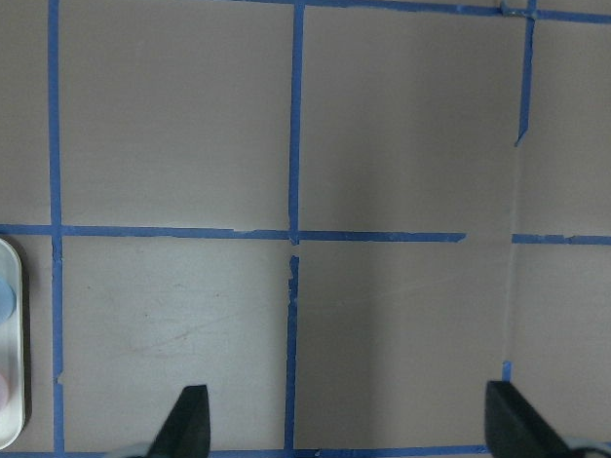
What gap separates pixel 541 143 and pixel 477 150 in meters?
0.072

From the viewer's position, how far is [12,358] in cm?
46.4

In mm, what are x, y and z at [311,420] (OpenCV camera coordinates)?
(6, 209, 493)

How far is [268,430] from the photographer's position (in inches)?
19.33

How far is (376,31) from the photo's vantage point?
468 millimetres

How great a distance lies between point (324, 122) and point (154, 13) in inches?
7.92

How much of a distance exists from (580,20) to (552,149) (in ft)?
0.459

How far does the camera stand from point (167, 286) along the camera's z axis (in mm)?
473

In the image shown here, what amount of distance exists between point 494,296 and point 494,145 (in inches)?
6.48

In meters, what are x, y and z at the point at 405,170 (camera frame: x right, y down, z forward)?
(0.107, -0.063, 0.480)

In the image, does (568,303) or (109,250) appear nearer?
(109,250)

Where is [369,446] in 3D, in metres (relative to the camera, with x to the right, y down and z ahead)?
(0.071, 0.242, 0.499)

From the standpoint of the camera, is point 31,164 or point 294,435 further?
point 294,435

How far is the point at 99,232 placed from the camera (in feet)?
1.527

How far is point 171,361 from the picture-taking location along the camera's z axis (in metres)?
0.479

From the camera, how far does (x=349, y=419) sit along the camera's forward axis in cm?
49.6

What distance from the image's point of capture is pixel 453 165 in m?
0.483

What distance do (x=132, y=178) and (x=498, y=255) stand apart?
0.398 m

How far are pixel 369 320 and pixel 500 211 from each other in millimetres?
184

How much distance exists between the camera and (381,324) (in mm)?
490
